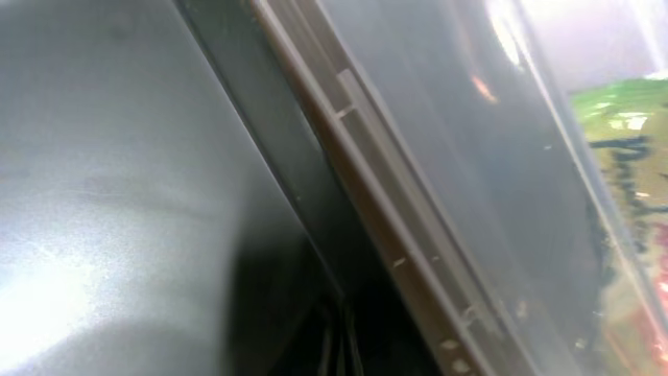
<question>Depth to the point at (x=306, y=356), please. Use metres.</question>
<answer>I'd say 0.062 m.</answer>
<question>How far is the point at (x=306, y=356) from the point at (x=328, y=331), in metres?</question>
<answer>Just about 0.010 m.</answer>
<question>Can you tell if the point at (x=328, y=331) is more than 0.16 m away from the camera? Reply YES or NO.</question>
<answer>NO</answer>
